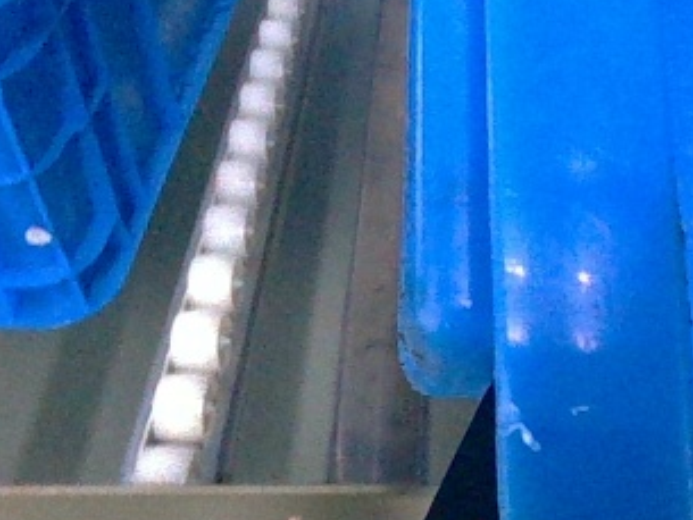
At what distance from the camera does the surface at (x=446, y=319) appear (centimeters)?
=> 8.1 cm, roughly.
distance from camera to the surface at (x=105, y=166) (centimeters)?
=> 43.3 cm.
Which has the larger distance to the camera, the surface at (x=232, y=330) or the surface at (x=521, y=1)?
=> The surface at (x=232, y=330) is more distant.
